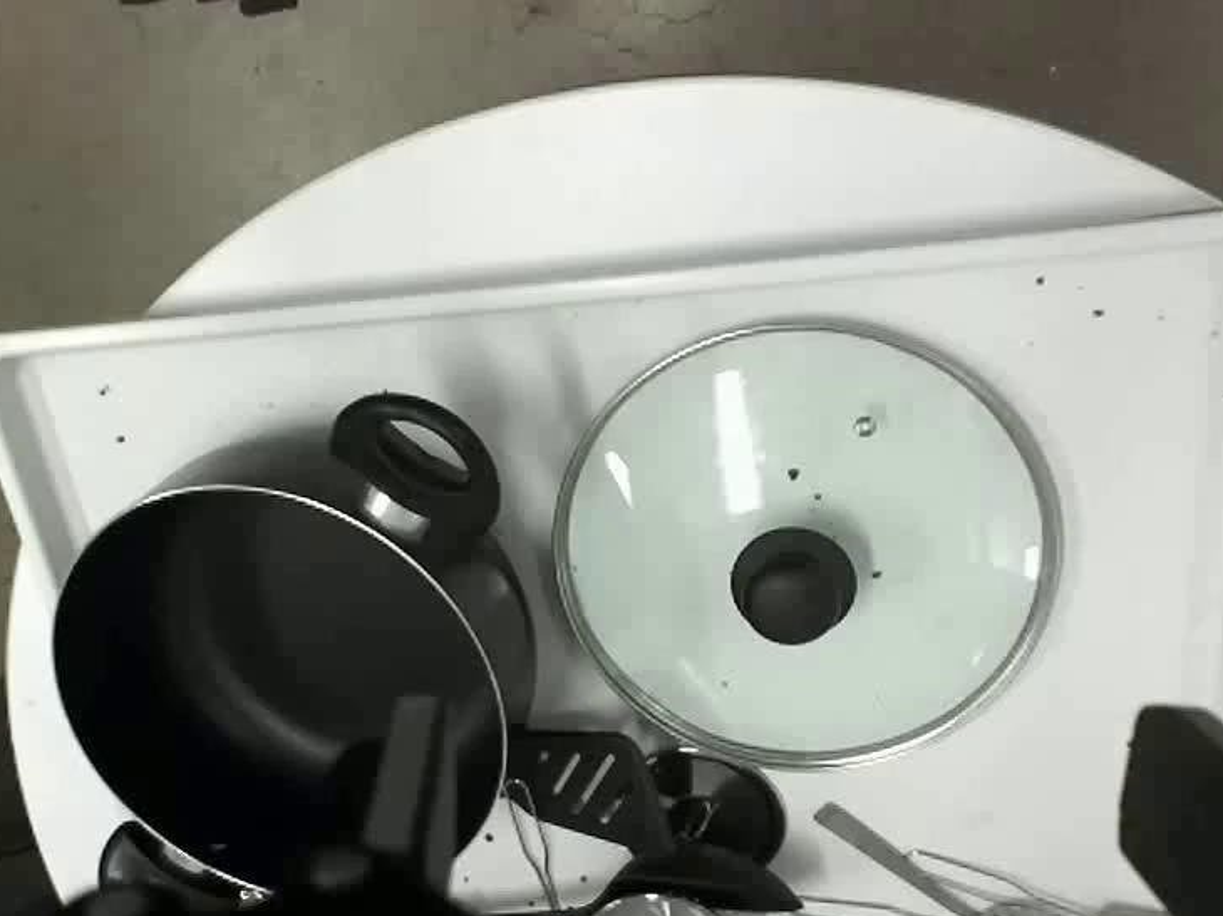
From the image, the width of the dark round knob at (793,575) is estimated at 55 millimeters.
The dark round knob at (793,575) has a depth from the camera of 581 millimeters.
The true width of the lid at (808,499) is 250 millimeters.
